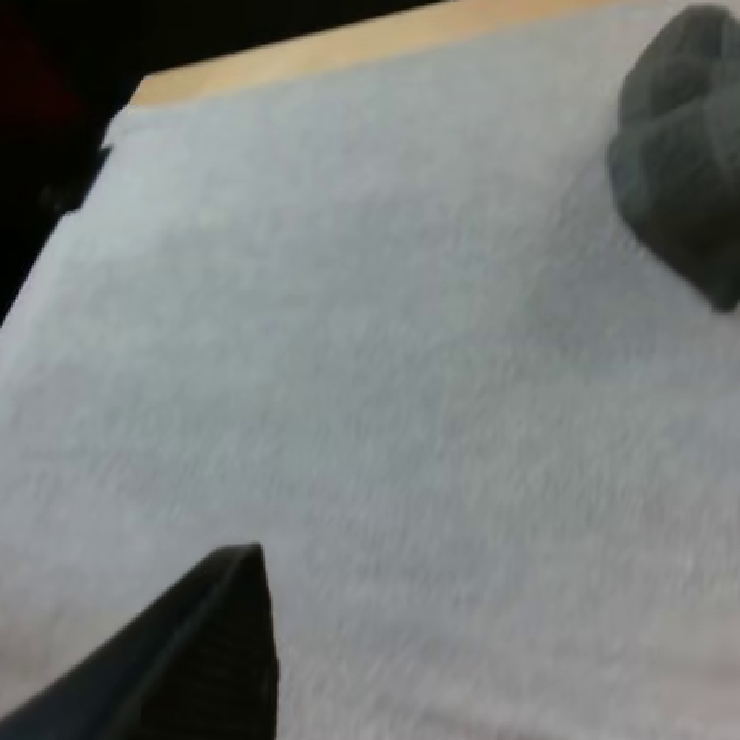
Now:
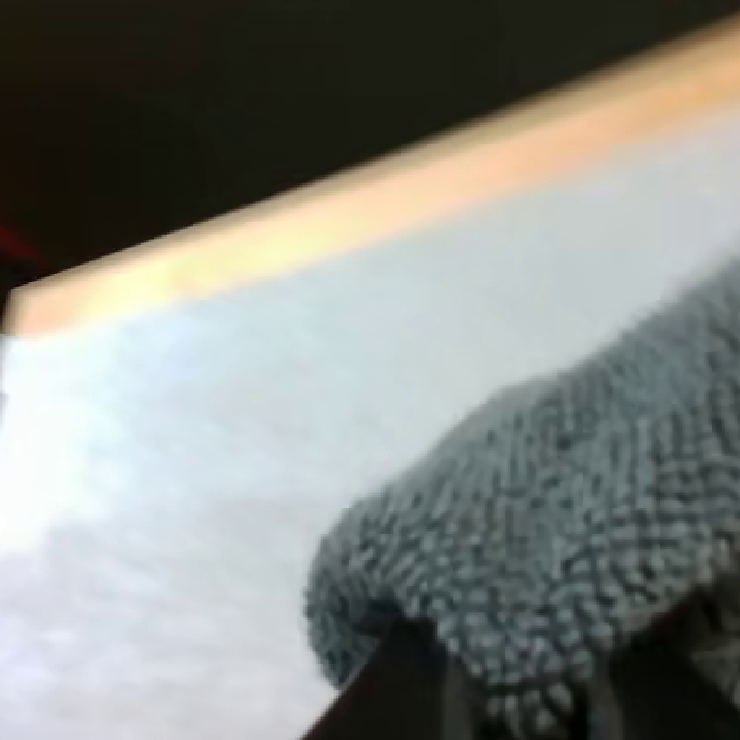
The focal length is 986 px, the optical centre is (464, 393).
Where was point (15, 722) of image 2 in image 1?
[136, 369]
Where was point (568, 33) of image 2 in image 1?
out of view
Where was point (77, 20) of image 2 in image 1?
out of view
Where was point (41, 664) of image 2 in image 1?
[164, 328]
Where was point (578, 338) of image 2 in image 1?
hidden
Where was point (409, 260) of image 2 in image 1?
[527, 41]
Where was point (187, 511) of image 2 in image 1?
[312, 217]
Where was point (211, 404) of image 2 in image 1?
[339, 146]
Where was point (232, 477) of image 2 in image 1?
[357, 191]
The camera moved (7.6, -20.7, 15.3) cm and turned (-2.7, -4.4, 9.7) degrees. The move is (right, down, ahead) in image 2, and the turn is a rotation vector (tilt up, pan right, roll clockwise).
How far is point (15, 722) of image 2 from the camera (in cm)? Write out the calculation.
In image 1: (136, 369)
Lens distortion: small
Corrected for the turn = (136, 369) rotated by (2.7, 4.4, -9.7) degrees = (214, 372)
Disparity in y = 372 - 722 = -350 px
Pixels from centre = 372 - 393 = -21 px
Depth = (focal length * move down - pixels from centre * move ahead) / disparity = (986 * (-20.7) - (-21) * 15.3) / (-350) = (-20410.2 - (-321.3)) / (-350) = -20088.9 / (-350) = 57.4 cm
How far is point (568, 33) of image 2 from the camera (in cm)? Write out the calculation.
In image 1: out of view, so can't triangulate
Estimated depth ≈ 52.4 cm
